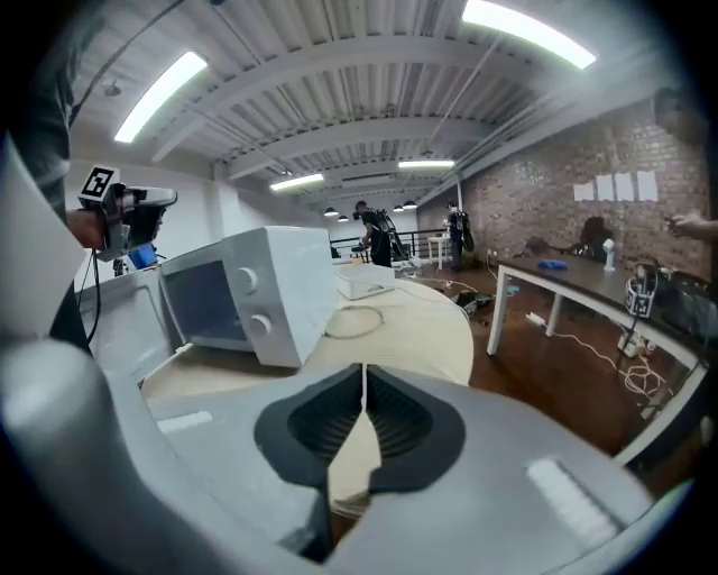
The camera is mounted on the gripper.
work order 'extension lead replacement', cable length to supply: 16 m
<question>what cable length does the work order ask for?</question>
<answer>the work order asks for 16 m of cable.</answer>
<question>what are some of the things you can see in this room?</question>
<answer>a microwave, tables, people, cables, ceiling lights, papers on a wall</answer>
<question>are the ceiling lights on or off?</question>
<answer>they're on</answer>
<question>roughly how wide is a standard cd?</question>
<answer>about 12 cm across</answer>
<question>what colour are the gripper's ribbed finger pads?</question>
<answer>the ribbed finger pads are black.</answer>
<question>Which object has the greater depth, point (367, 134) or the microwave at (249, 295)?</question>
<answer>Point (367, 134).</answer>
